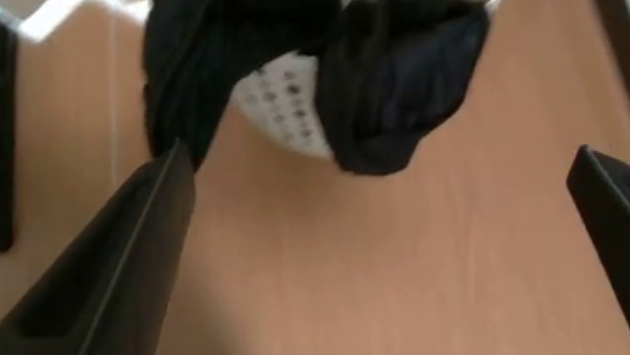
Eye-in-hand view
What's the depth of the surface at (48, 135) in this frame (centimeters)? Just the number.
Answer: 87.2
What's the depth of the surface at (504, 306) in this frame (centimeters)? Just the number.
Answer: 72.6
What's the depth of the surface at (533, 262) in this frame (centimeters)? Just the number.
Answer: 74.5
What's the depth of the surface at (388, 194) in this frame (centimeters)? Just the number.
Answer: 79.5
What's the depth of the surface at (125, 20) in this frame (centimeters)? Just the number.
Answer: 93.8
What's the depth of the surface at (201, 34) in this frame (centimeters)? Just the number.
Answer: 47.0
